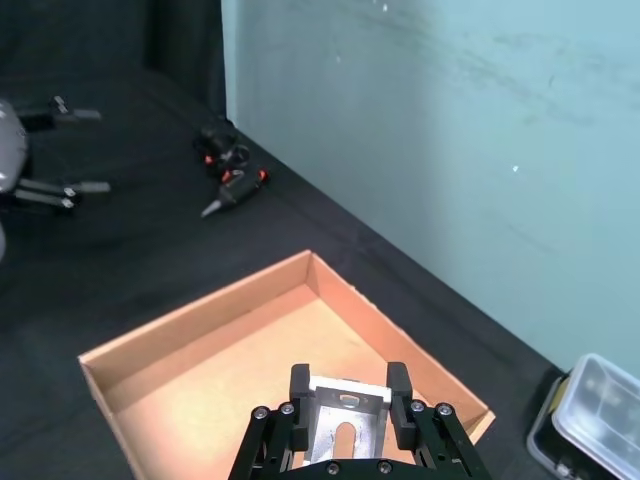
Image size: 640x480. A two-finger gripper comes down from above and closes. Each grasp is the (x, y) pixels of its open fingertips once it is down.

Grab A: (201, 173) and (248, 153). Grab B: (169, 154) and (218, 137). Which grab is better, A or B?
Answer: A

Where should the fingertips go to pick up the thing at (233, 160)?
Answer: [[200, 166], [269, 165]]

